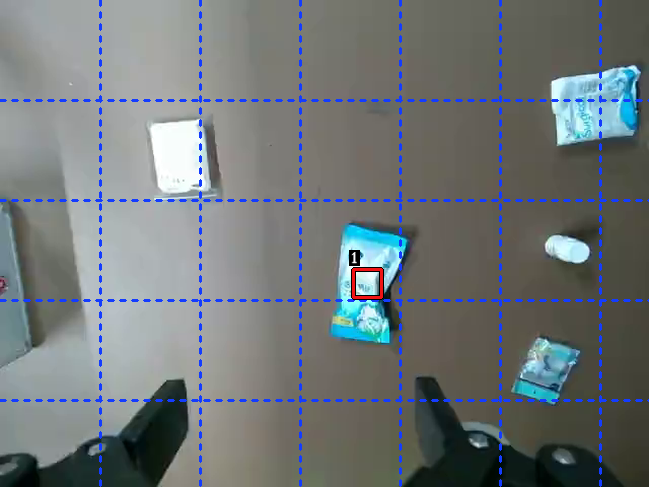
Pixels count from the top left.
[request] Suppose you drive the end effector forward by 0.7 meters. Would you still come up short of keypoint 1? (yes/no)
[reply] No
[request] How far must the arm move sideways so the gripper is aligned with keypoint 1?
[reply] Right: 0.069 meters
